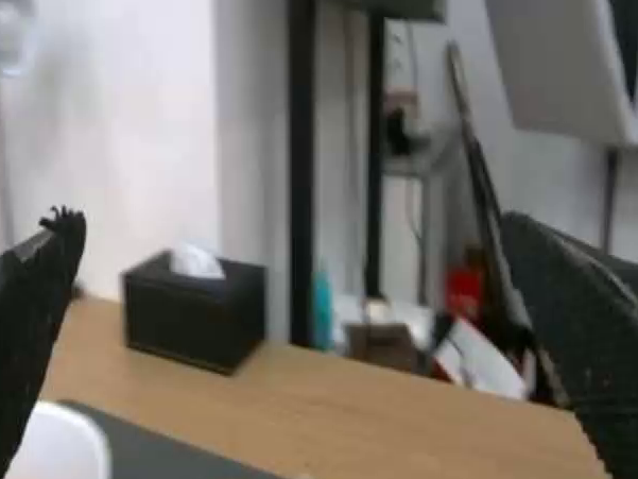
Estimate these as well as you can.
Find the distance between the spot at pixel (379, 305) and the spot at pixel (348, 473). (Unit: centimeters) Just the number.
71
Let me know the depth of the spot at pixel (348, 473). (Unit: centimeters) Just the number.
59
does the spot at pixel (242, 130) exceed 200 cm in distance from the camera
Write 1 for yes and 0 for no.
0
The spot at pixel (263, 278): less than 30 cm from camera? Write 1 for yes and 0 for no.
0
Looking at this photo, what's the depth of the spot at pixel (73, 3) in centimeters? Just the number.
88
So how far away from us is the spot at pixel (379, 305) in this picture in centimeters? Just the number.
128
is the spot at pixel (426, 327) more distant from the lens than the spot at pixel (12, 390)
Write 1 for yes and 0 for no.
1
